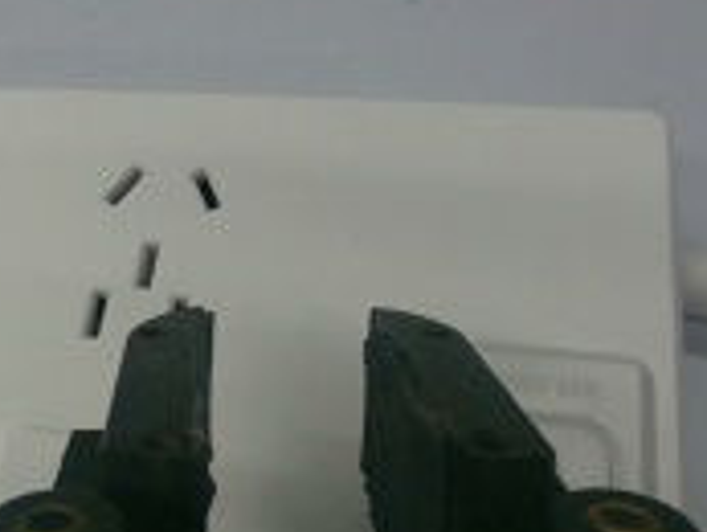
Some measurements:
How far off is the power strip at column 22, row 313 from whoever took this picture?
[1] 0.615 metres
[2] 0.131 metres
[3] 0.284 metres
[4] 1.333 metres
[2]
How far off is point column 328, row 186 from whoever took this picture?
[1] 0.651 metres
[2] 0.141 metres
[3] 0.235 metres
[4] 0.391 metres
[2]
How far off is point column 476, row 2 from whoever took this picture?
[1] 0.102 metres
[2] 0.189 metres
[2]
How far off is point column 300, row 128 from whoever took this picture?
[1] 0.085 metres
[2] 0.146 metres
[2]
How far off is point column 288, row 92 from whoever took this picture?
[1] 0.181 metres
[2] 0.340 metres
[1]
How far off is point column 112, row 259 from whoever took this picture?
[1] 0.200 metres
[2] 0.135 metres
[2]
